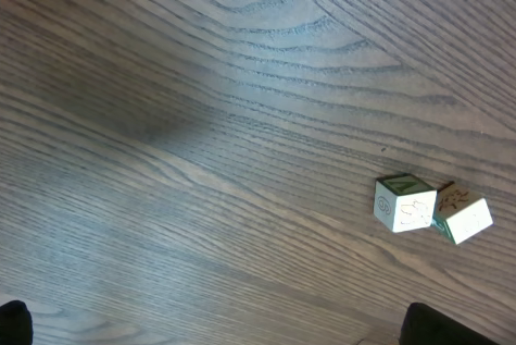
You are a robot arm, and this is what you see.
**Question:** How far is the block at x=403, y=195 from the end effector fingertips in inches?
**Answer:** I'd put it at 8.1 in.

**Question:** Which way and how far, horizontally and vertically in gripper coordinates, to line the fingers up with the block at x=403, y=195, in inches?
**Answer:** You'd move 5.3 in right and 1.4 in down.

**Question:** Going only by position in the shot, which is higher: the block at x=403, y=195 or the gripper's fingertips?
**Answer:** The block at x=403, y=195 is higher in the shot.

